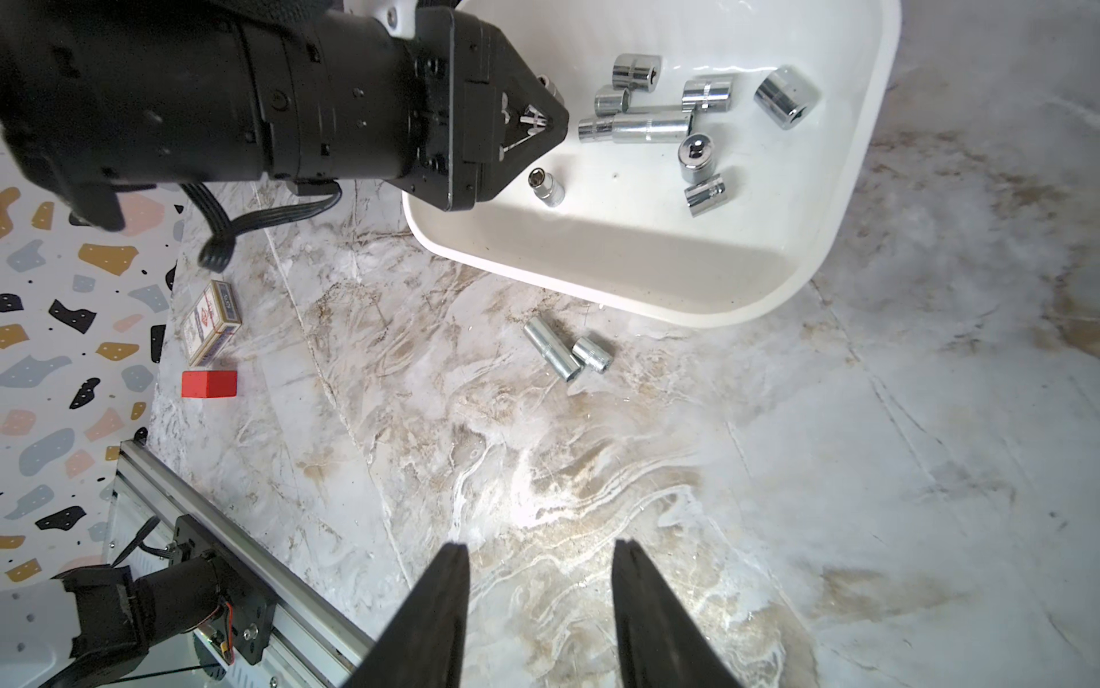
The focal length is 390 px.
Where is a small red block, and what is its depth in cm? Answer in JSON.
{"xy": [204, 383], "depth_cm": 43.3}
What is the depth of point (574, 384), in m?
0.27
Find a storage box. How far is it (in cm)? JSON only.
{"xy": [212, 323], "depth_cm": 44.8}
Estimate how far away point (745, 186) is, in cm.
22.5
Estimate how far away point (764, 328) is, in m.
0.22
